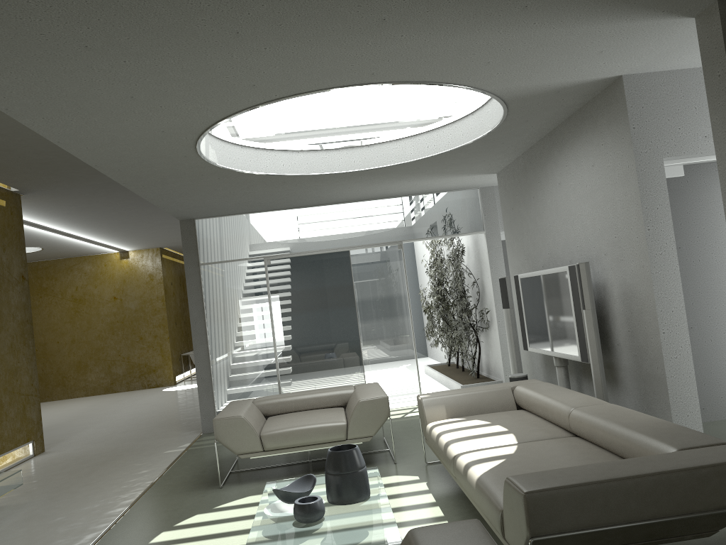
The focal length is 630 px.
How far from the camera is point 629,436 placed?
309 centimetres

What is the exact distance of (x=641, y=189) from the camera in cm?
426

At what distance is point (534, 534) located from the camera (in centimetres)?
240

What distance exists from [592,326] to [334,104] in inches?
102

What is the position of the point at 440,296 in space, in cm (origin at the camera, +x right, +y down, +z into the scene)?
(119, 36, 963)

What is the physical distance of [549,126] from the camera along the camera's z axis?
5488 mm

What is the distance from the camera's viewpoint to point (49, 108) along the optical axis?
3640 mm

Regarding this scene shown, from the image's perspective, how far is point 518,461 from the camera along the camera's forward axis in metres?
3.35

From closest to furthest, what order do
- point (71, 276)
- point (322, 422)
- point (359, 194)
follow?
1. point (322, 422)
2. point (359, 194)
3. point (71, 276)

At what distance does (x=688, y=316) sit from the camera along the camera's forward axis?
173 inches

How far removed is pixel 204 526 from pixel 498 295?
16.6 ft

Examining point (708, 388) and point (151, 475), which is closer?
point (708, 388)

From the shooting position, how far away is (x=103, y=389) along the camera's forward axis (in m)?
14.7

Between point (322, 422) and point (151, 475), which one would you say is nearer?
point (322, 422)

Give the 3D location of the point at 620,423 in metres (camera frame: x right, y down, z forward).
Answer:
(1.34, 0.78, 3.27)

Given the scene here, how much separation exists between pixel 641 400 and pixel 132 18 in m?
4.08

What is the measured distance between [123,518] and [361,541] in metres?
2.42

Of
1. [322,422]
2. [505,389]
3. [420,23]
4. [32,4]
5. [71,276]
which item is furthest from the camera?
[71,276]

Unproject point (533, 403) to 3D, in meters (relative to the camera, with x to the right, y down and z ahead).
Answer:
(1.21, 0.93, 4.47)

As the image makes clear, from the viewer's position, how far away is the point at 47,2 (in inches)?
98.5

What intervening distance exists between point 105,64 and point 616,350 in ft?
13.2

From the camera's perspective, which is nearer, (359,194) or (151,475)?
(151,475)

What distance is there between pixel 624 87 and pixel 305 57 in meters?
2.30
